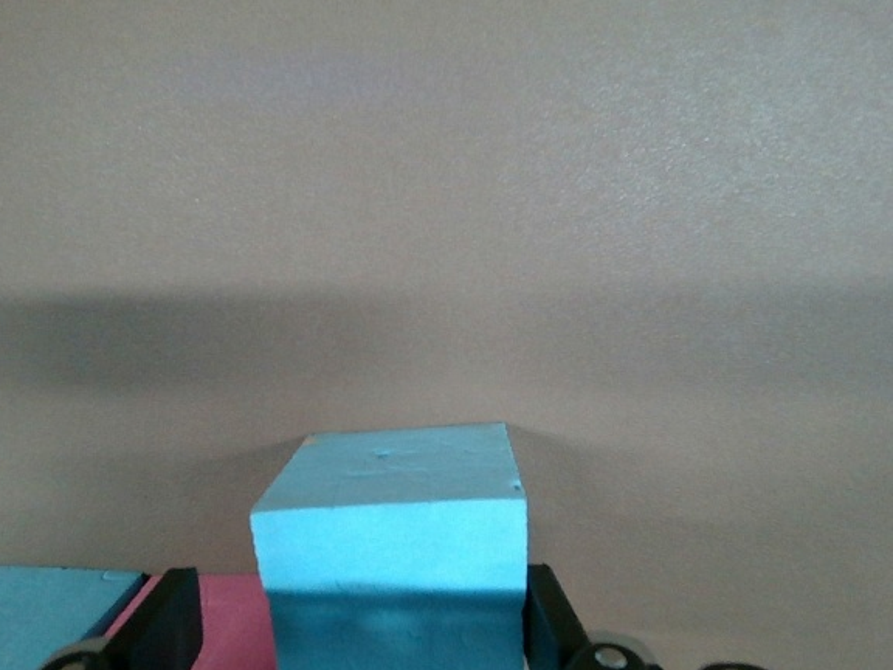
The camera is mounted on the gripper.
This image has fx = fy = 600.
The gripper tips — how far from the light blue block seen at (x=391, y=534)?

4.0 cm

